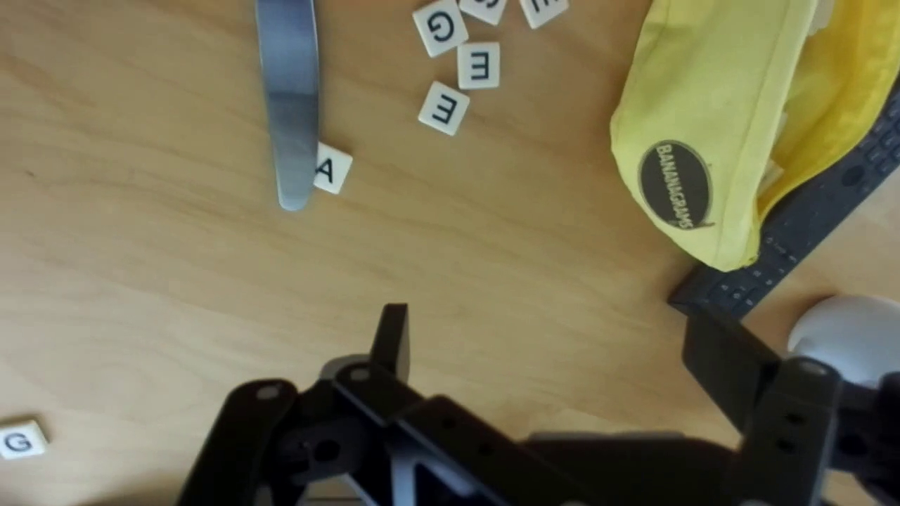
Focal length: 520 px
If this photo were printed on thin paper, held up to a light and viewed from the back, on which side would the yellow pouch at 733,67 be: left or right? Left.
After a left-right flip of the picture, where would the yellow pouch at 733,67 sit relative to the tile at 445,106: left or right? Left.
